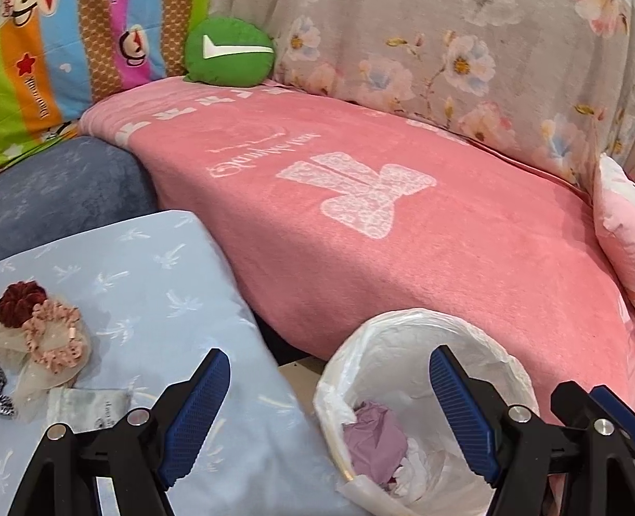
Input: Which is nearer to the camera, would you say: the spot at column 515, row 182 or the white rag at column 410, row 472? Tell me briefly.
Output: Looks like the white rag at column 410, row 472.
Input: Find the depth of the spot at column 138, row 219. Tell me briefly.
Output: Looks like 46.2 centimeters.
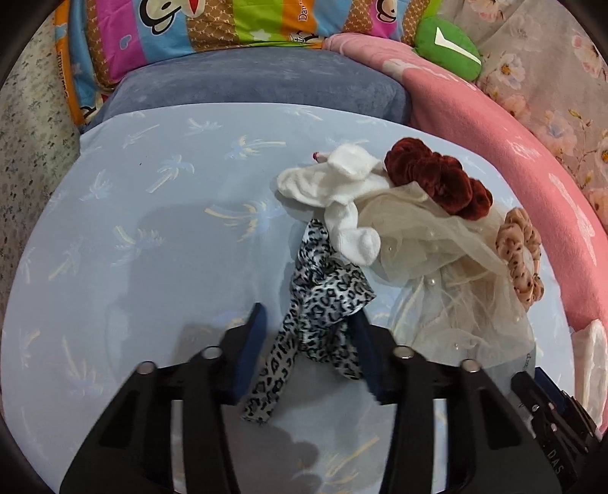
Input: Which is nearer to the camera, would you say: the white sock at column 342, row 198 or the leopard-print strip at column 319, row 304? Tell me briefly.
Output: Looks like the leopard-print strip.
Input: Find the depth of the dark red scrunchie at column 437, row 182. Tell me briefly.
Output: Looks like 11.6 centimeters.
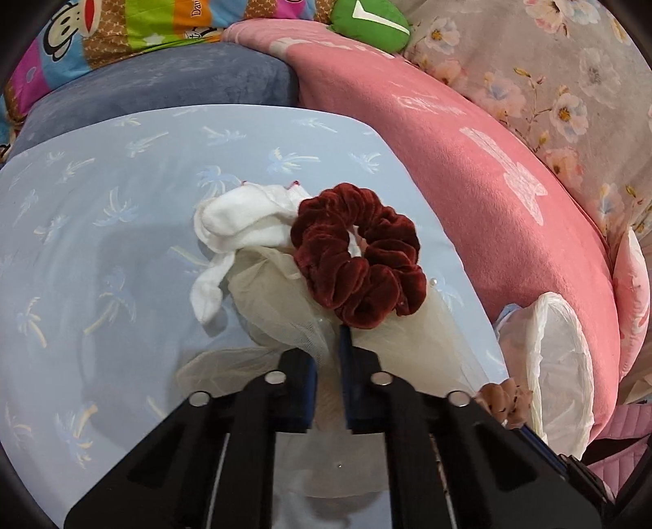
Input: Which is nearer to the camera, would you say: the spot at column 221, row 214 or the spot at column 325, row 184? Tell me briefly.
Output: Looks like the spot at column 221, row 214.
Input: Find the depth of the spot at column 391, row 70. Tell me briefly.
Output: Looks like 47.6 centimeters.
